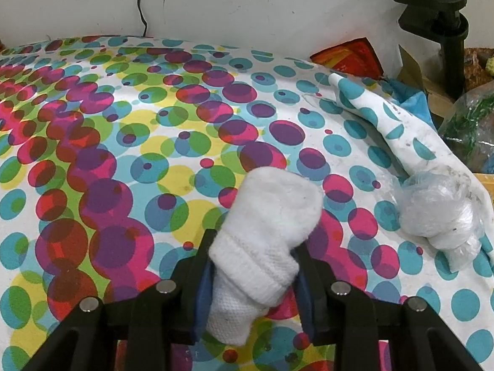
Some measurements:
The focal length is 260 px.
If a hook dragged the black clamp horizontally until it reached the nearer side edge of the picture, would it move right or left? right
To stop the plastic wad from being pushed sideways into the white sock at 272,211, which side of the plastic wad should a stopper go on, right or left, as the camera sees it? left
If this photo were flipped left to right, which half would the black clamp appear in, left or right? left
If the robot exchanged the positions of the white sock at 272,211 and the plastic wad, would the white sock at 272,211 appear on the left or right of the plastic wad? right
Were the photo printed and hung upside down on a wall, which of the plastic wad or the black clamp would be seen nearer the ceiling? the plastic wad
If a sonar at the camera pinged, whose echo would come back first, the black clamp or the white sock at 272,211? the white sock
